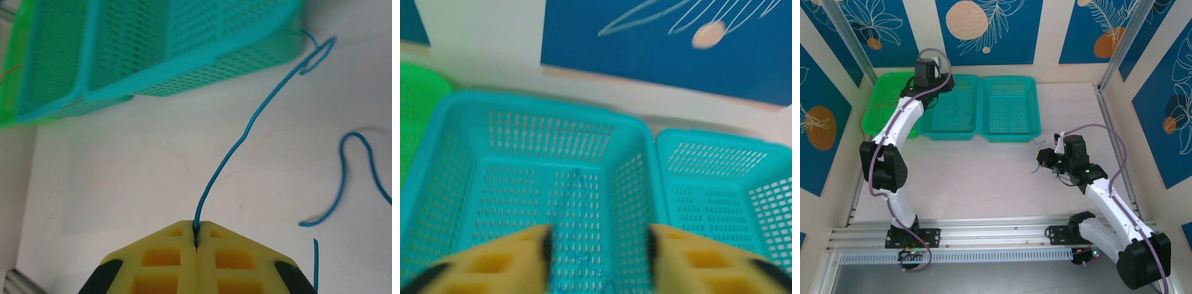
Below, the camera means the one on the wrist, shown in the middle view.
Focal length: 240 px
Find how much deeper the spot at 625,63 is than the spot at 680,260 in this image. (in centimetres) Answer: About 24.7 cm.
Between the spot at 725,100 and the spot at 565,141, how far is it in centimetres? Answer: About 26.3 cm.
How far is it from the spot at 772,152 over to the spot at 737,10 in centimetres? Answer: About 24.0 cm.
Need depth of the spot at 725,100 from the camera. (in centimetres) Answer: About 38.3 cm.
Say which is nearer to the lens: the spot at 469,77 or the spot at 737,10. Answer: The spot at 737,10.
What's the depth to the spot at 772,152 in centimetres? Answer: About 38.2 cm.
